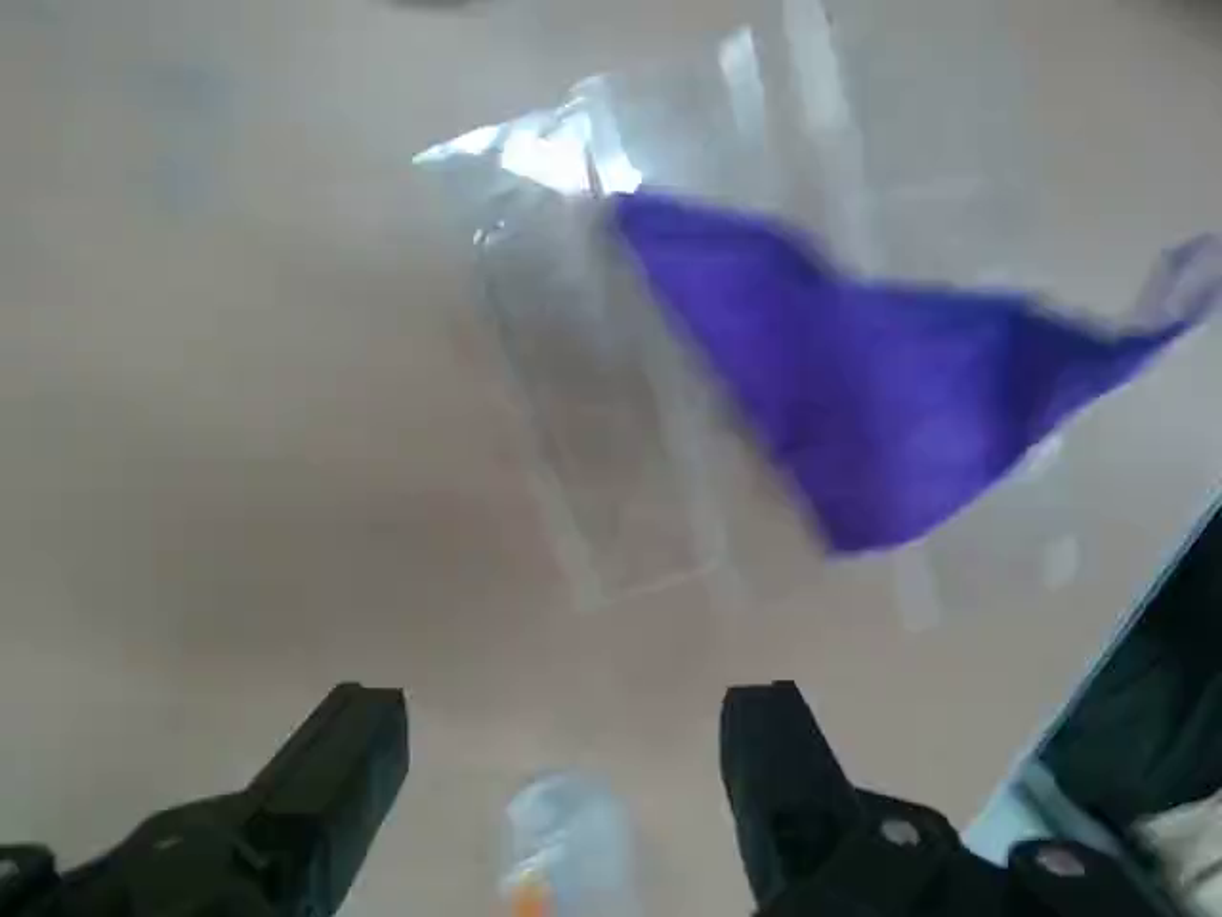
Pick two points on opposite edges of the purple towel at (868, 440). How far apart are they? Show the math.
Real span ~ 13.0 cm
Edges: (846, 551), (901, 285)
Span in the image = sqrt((901 - 846)**2 + (551 - 285)**2) = 272 px
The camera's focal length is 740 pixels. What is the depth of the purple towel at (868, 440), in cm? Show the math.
Distance = focal length * real span / span in the image = 740 * 13.0 / 272 = 35.4 cm
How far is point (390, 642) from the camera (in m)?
0.50
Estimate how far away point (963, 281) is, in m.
0.46
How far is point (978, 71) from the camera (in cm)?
42.4
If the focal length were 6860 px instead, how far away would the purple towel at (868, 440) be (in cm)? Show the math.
Distance = focal length * real span / span in the image = 6860 * 13.0 / 272 = 327.9 cm
